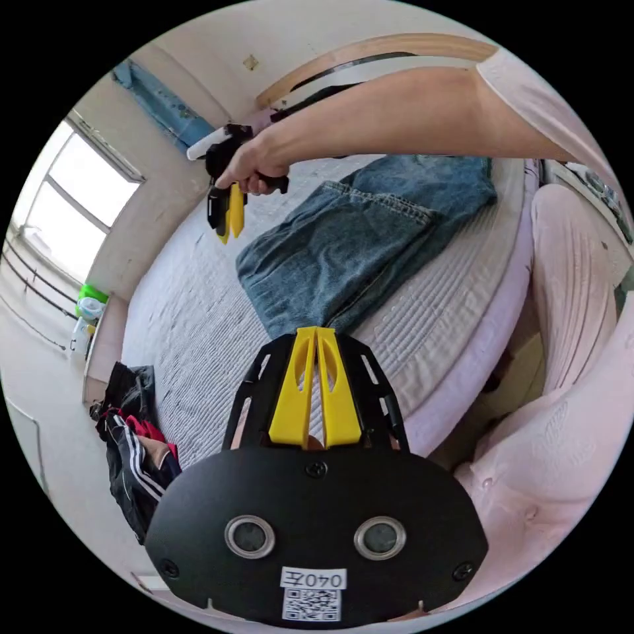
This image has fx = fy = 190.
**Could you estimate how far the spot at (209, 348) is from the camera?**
Somewhere near 14.1 in.

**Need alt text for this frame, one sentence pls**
Fisheye view of a person using handheld grippers beside a bed with folded denim on it.

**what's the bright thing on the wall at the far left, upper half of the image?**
a window

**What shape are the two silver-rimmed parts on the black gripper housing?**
They're round, like circular discs with metal rims.

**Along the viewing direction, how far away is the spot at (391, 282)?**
Its depth is about 8.9 in.

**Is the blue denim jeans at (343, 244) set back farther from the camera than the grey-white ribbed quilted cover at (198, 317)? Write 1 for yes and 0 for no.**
0

